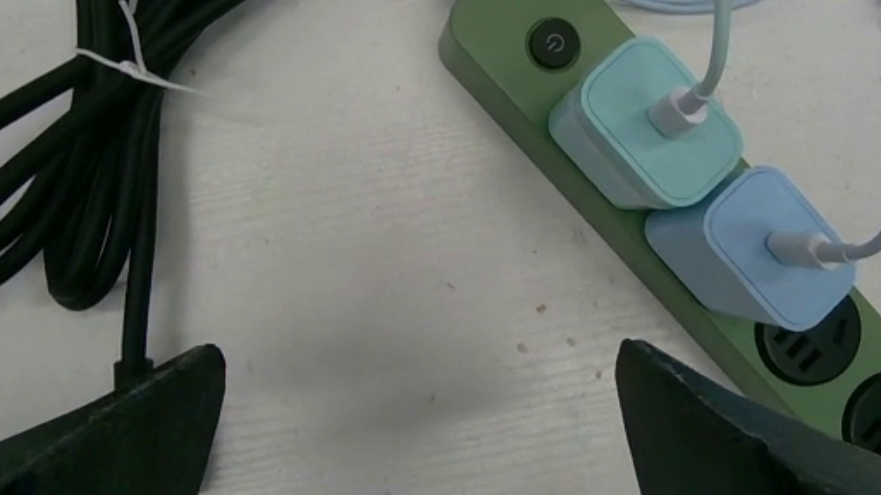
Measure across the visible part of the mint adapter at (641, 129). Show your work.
Physical span ≈ 4.2 cm
Edge pixels: (591, 72), (702, 198)
Span in the image = sqrt((702 - 591)^2 + (198 - 72)^2) = 168 px
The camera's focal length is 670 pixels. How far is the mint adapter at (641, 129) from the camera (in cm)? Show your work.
Distance from the camera = focal length * physical span / span in the image = 670 * 4.2 / 168 = 16.8 cm
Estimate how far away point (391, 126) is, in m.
0.229
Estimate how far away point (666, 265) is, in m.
0.211
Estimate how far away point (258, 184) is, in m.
0.223
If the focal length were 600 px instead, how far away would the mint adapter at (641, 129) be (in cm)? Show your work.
Distance from the camera = focal length * physical span / span in the image = 600 * 4.2 / 168 = 15.0 cm
